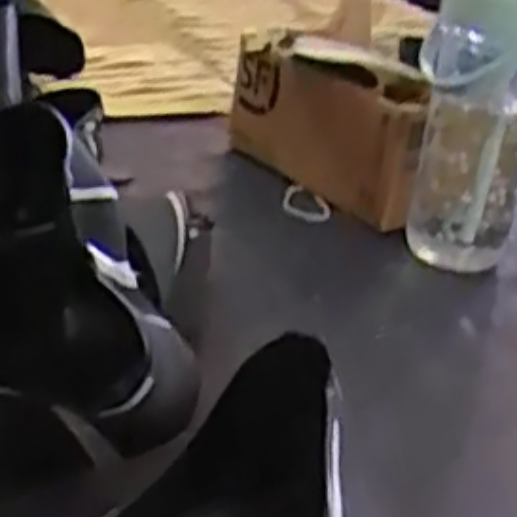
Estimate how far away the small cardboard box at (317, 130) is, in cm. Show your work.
Edges: (230, 109), (420, 148)
True size: about 15.9 cm
Size in pixels = sqrt((420 - 230)^2 + (148 - 109)^2) = 194 px
Focal length: about 1100 px
Distance = focal length * true size / size in pixels = 1100 * 15.9 / 194 = 90.2 cm
